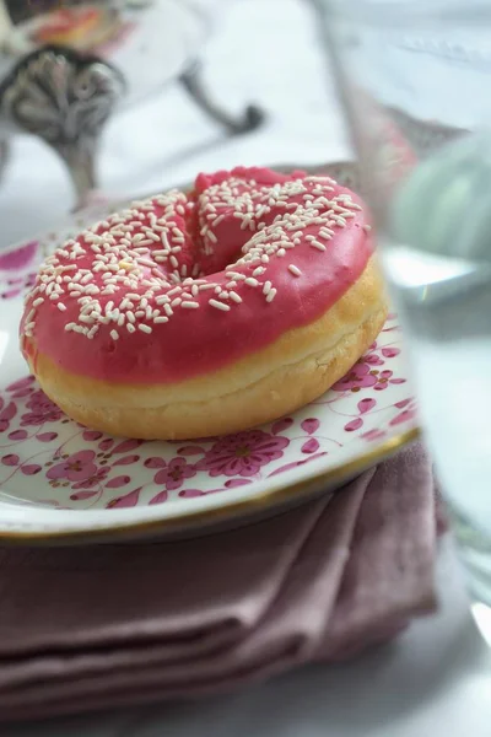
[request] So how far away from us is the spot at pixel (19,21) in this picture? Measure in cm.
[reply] approx. 47.6 centimetres
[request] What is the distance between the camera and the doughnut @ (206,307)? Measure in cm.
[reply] approx. 33.1 centimetres
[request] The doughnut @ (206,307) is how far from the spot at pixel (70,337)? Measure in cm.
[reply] approx. 3.5 centimetres
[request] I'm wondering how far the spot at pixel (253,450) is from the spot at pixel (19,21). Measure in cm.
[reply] approx. 21.5 centimetres
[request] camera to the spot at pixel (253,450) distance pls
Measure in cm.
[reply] approx. 32.9 centimetres
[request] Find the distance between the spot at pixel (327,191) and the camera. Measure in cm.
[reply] approx. 36.6 centimetres
